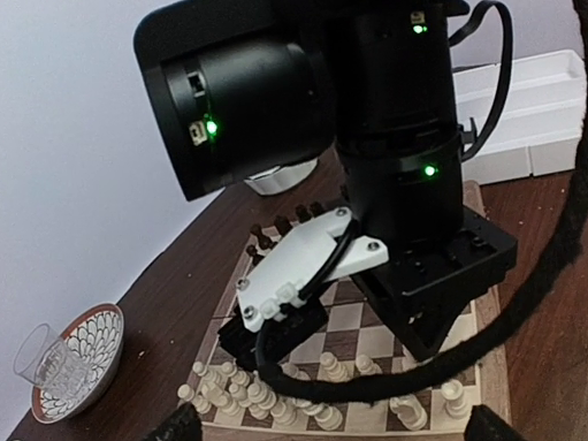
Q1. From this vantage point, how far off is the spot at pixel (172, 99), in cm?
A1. Somewhere near 11.3 cm.

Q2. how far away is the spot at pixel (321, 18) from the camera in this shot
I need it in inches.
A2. Somewhere near 4.8 in.

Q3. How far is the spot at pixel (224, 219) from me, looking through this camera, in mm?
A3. It's 639 mm away.

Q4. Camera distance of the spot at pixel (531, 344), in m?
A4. Roughly 0.240 m from the viewpoint.

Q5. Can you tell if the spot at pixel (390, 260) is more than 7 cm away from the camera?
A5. yes

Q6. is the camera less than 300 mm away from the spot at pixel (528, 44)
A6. no

